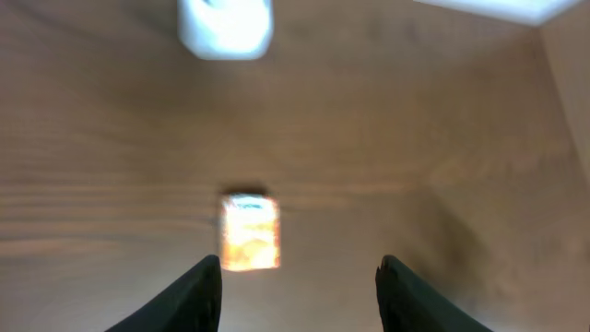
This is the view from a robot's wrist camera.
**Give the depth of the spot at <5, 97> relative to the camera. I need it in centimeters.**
Approximately 26.8 cm.

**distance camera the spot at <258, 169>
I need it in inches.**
Approximately 14.0 in.

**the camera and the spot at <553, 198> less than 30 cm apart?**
No.

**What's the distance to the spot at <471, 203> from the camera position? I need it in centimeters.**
Approximately 49.8 cm.

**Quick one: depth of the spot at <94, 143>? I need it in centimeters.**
Approximately 29.0 cm.

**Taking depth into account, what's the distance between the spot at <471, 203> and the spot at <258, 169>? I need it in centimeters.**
Approximately 37.1 cm.

